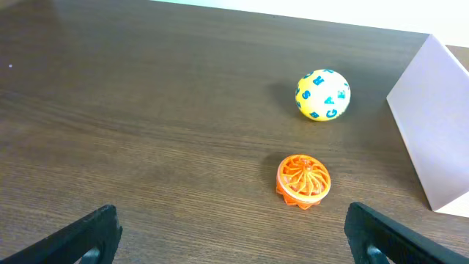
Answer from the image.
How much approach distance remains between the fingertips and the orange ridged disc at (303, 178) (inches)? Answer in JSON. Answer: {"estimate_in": 4.6}
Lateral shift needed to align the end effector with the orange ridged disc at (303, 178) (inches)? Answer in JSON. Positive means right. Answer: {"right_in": 2.6}
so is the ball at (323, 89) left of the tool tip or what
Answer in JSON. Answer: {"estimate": false}
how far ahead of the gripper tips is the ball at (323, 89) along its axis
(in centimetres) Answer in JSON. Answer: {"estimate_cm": 20.0}
